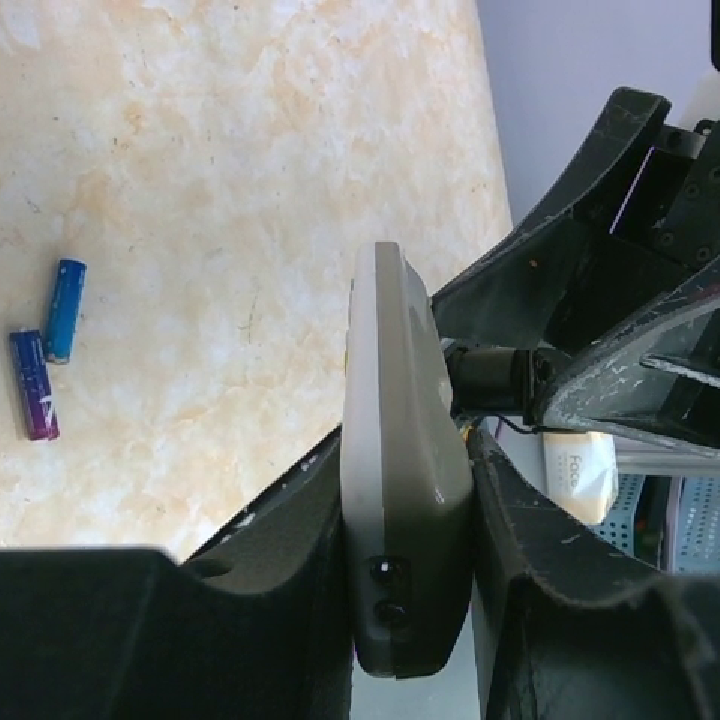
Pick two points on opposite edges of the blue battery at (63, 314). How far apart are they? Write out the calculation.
Physical size ≈ 4.2 cm
Edges: (55, 362), (73, 260)
Apparent size = √((73 − 55)² + (362 − 260)²) = 104 px
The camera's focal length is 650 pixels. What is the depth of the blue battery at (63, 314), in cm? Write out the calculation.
Depth = focal length × physical size / apparent size = 650 × 4.2 / 104 = 26.2 cm
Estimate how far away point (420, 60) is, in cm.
57.6
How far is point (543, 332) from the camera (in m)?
0.247
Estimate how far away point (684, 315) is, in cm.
18.0
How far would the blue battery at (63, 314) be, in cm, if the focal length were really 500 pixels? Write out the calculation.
Depth = focal length × physical size / apparent size = 500 × 4.2 / 104 = 20.2 cm
